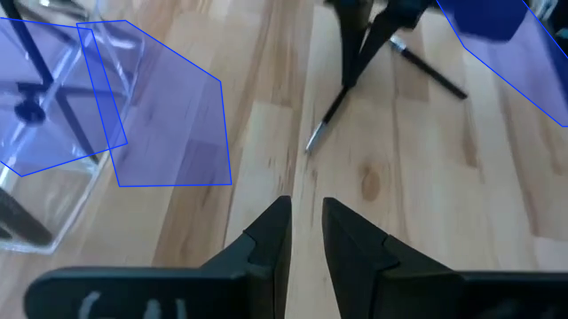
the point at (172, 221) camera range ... 19.9 centimetres
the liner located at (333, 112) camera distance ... 26.2 centimetres
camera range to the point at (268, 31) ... 28.7 centimetres
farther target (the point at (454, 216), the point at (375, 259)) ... The point at (454, 216)
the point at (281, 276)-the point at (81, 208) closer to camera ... The point at (281, 276)
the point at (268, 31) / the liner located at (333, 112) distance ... 10.8 centimetres
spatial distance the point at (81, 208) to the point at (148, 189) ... 4.2 centimetres
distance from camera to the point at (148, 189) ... 20.4 centimetres
